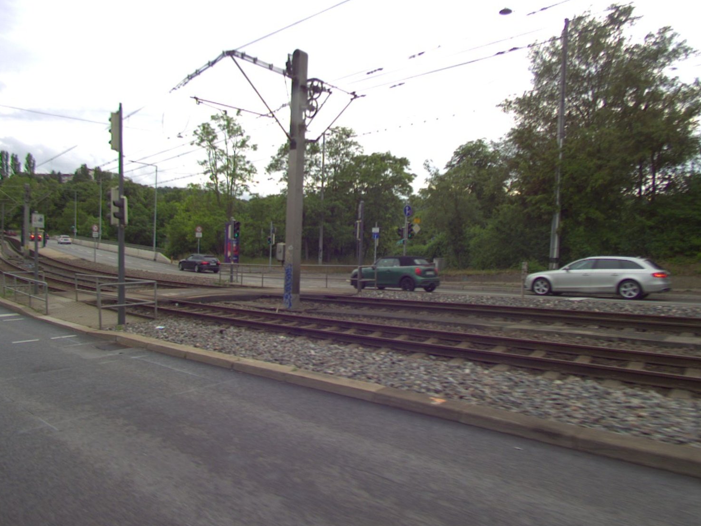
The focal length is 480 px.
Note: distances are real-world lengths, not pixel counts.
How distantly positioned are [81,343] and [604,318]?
36.9 ft

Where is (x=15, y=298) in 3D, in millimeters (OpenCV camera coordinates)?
(-13010, 1348, 17939)

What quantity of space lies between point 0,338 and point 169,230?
4171 centimetres

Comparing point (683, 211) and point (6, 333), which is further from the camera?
point (683, 211)

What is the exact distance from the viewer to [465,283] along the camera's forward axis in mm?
18097

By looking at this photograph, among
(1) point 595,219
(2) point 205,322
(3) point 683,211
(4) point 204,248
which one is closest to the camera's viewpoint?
(2) point 205,322

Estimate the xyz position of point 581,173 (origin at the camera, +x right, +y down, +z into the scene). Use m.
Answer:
(10.26, -3.88, 21.61)

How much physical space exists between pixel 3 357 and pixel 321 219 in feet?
126

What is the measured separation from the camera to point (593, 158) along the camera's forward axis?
861 inches

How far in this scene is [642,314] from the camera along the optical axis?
437 inches

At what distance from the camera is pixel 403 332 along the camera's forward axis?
9497 millimetres

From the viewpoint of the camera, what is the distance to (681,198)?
20.5m

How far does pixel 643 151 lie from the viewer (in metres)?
20.0

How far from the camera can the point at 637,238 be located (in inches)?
824

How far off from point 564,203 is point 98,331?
20.2 m

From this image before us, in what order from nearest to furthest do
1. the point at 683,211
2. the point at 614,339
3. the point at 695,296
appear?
the point at 614,339 < the point at 695,296 < the point at 683,211

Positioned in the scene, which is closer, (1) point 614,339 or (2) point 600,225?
(1) point 614,339

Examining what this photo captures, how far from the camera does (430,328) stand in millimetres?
10210

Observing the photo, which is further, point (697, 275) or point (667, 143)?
point (667, 143)

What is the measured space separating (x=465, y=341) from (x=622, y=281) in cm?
1023

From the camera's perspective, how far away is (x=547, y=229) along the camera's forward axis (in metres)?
23.2

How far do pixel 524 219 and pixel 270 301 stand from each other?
49.5 ft

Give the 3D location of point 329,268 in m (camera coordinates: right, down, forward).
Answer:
(-0.86, 0.23, 19.05)
